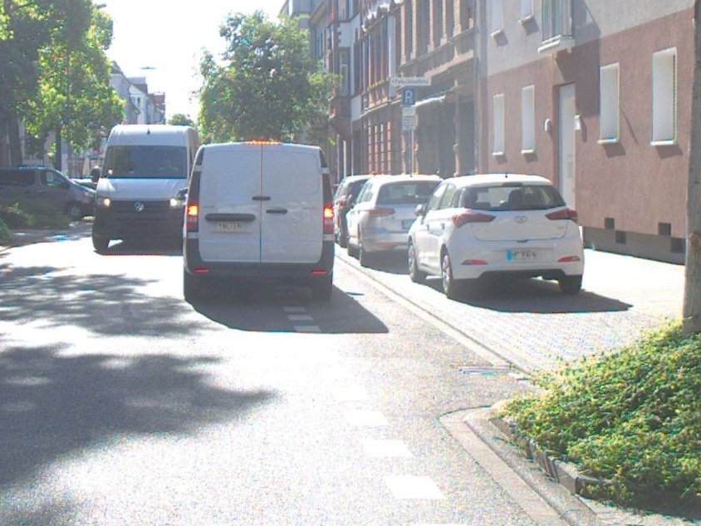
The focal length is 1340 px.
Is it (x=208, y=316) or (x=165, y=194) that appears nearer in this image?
(x=208, y=316)

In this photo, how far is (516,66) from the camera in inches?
1231

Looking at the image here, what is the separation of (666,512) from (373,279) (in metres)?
14.3

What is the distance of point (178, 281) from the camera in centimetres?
1937

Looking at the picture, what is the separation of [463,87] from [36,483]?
31.7 metres

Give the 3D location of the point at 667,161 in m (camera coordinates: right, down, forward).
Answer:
(4.98, -1.53, 21.53)

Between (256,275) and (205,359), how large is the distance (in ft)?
15.1

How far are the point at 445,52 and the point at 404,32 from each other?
7.04m

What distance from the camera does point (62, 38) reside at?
54.3m

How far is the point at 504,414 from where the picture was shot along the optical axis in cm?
831

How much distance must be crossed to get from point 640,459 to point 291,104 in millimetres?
47977

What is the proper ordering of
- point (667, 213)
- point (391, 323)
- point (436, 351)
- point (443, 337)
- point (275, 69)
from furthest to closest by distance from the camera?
point (275, 69), point (667, 213), point (391, 323), point (443, 337), point (436, 351)

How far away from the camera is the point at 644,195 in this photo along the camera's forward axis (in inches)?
891

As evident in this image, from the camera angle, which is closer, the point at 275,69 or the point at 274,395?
the point at 274,395

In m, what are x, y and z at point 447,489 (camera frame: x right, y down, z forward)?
(0.49, 1.09, 6.92)

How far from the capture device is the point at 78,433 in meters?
8.14

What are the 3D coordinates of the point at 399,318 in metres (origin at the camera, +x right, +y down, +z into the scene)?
(0.53, 0.58, 14.92)

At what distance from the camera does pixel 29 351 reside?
39.4 feet

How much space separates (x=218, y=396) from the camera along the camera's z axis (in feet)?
31.3

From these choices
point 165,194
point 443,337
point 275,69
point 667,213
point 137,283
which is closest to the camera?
point 443,337

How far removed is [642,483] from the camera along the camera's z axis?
6.71 m

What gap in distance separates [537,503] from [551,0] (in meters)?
22.1

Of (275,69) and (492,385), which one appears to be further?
(275,69)
